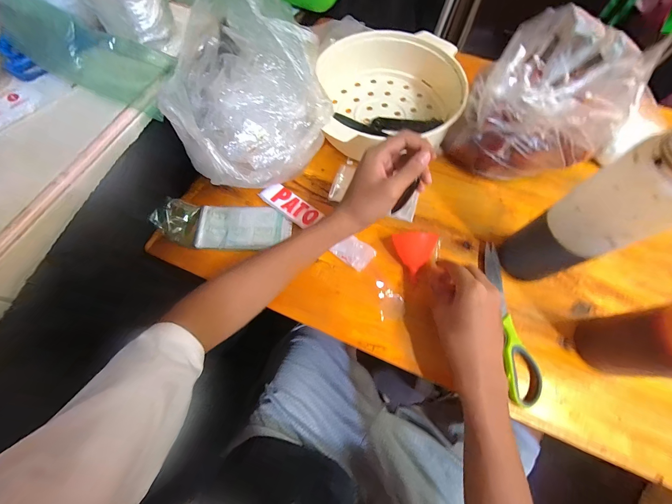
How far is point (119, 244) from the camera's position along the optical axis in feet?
1.225

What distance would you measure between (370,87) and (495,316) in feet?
1.478

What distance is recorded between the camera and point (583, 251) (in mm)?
291

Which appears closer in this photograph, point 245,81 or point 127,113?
point 127,113

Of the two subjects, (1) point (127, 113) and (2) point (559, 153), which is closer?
(1) point (127, 113)

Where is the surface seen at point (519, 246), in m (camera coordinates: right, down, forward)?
(0.240, -0.007, 0.373)

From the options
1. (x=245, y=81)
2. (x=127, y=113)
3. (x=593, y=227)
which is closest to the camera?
(x=593, y=227)

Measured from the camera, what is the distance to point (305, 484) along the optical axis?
0.369 metres

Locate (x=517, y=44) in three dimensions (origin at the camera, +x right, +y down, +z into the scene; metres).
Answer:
(0.224, -0.256, 0.351)

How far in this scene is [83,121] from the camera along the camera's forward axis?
1.104 feet

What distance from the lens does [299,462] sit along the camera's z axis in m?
0.386

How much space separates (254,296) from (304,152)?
0.184m

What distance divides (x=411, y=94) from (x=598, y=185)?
0.367m

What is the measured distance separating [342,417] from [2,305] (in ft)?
1.480

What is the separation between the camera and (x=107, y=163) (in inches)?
12.28

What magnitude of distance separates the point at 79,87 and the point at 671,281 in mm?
802

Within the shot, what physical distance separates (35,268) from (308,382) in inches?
15.78

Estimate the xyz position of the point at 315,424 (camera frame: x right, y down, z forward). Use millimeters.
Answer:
(-33, 286, 474)

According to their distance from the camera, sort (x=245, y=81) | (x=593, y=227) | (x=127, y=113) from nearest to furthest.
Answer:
(x=593, y=227) < (x=127, y=113) < (x=245, y=81)

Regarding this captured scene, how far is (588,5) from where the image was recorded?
3.313 feet

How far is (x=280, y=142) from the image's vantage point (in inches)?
12.97

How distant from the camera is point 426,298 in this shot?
0.379 m

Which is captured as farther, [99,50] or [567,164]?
[567,164]
